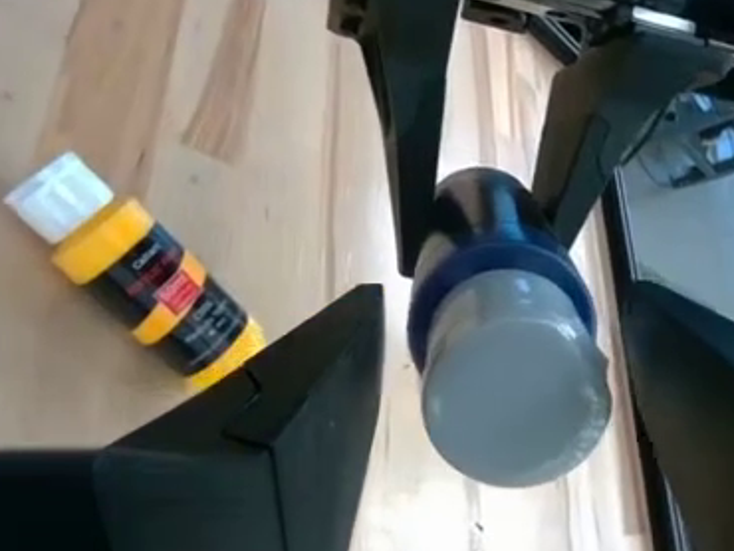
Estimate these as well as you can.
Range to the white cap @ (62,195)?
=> It's roughly 8.5 in from the lens.
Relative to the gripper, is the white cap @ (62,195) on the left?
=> Yes
